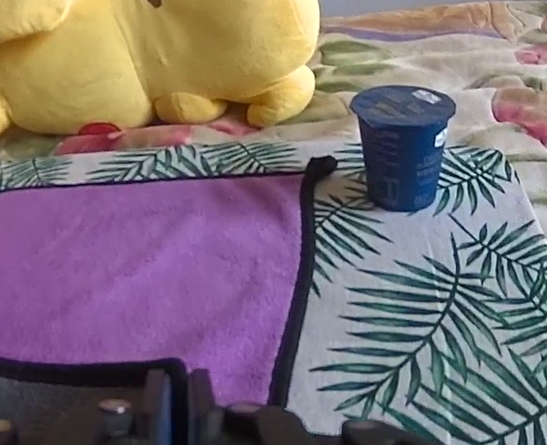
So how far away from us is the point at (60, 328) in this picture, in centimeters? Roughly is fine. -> 28 cm
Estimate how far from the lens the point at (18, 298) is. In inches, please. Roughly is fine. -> 12 in
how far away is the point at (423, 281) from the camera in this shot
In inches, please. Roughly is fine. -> 12 in
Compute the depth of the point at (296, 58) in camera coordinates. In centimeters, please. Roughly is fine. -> 52 cm
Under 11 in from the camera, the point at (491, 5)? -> no
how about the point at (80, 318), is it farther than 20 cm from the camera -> yes
